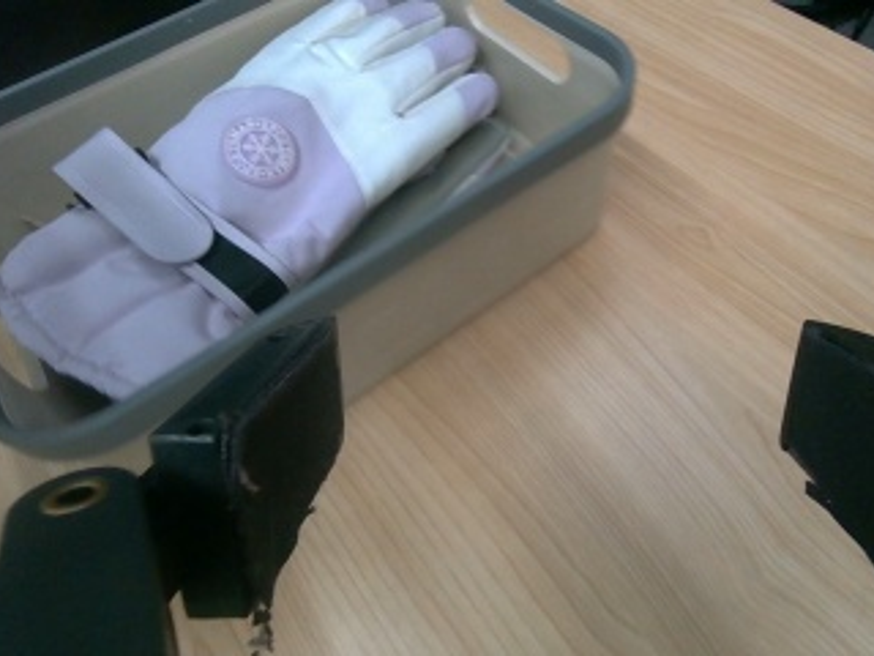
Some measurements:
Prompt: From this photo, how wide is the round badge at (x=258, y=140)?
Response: 2.8 cm

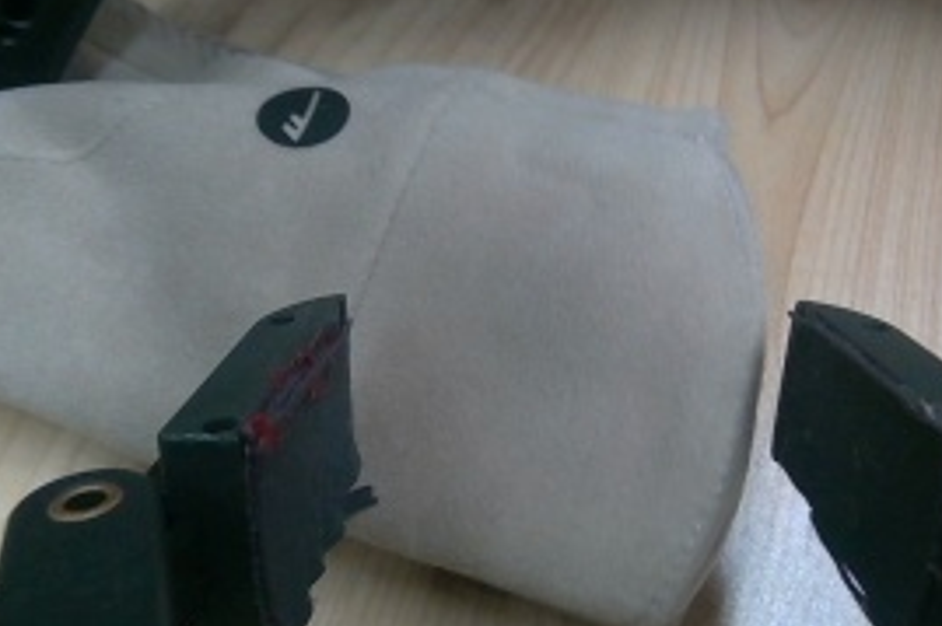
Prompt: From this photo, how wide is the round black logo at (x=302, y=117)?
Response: 1.4 cm

